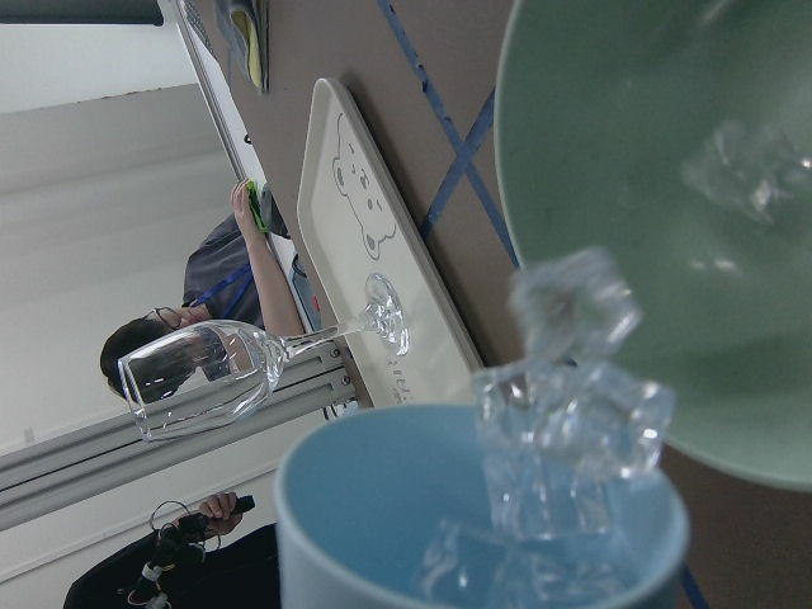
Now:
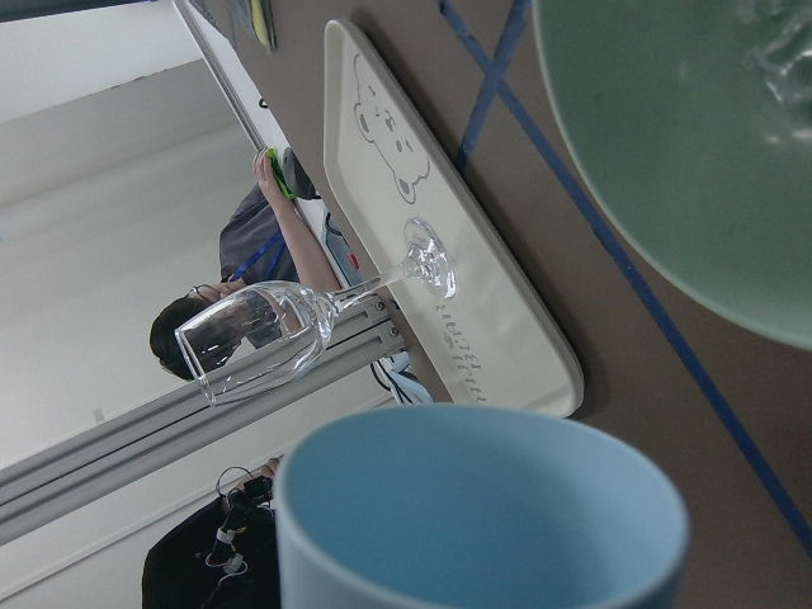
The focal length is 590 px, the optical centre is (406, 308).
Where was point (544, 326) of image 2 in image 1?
hidden
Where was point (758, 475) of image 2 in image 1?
hidden
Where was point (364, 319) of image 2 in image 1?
[318, 364]
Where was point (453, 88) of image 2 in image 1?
[425, 160]
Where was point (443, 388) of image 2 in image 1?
hidden
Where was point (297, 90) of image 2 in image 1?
[282, 134]
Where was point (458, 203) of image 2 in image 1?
[419, 267]
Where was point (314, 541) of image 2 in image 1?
on the gripper
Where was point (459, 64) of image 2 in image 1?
[433, 140]
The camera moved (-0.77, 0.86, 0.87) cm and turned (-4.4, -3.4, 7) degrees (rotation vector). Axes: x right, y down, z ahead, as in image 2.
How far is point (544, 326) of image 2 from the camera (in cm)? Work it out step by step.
In image 1: hidden, so can't triangulate
Depth ≈ 34.2 cm
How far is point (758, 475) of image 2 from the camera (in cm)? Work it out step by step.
In image 1: hidden, so can't triangulate
Depth ≈ 24.6 cm
